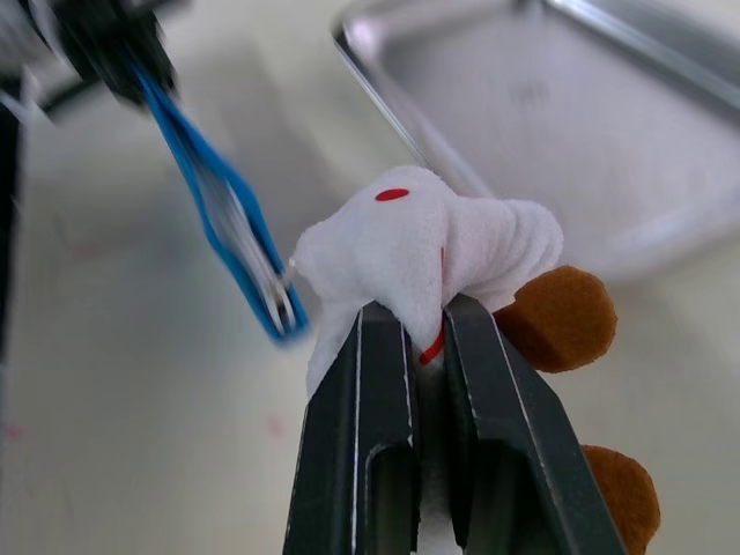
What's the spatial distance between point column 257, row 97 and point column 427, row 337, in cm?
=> 30
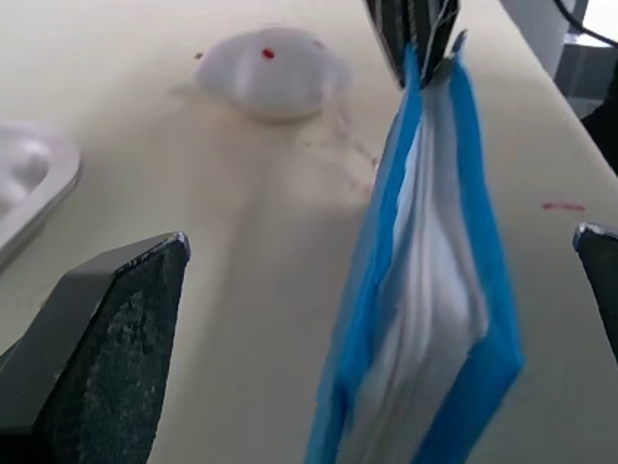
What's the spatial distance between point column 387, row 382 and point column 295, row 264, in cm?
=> 13
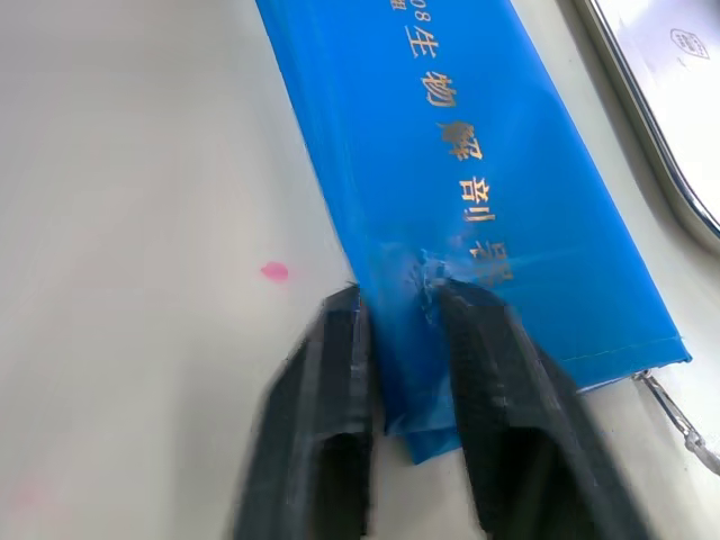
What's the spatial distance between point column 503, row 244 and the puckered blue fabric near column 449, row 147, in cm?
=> 3
